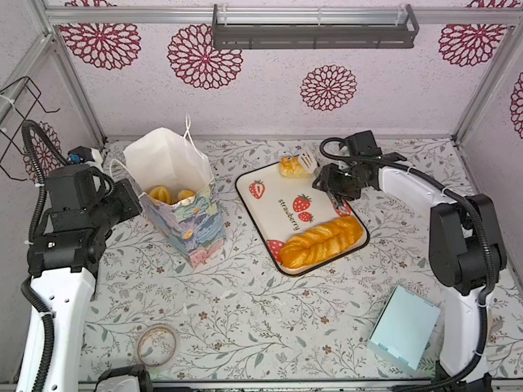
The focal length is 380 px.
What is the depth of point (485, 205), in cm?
57.4
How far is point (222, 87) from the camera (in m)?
1.142
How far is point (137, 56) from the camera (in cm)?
105.5
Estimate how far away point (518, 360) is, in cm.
81.6
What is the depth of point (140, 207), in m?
0.669
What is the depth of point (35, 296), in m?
0.454
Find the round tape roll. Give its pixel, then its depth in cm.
(156, 345), 83.8 cm
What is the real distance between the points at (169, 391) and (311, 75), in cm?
87.3
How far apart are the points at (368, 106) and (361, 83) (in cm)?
9.8
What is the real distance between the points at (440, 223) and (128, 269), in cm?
73.6
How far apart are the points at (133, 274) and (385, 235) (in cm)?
65.9
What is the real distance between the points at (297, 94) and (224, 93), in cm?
22.2
